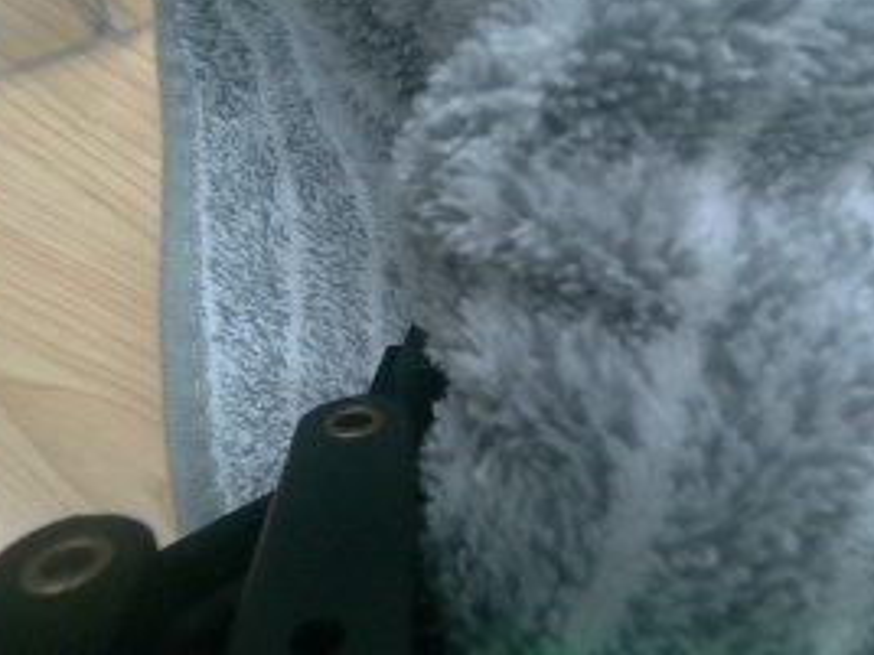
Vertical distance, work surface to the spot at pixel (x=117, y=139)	0.0 cm
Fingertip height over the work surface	8.7 cm
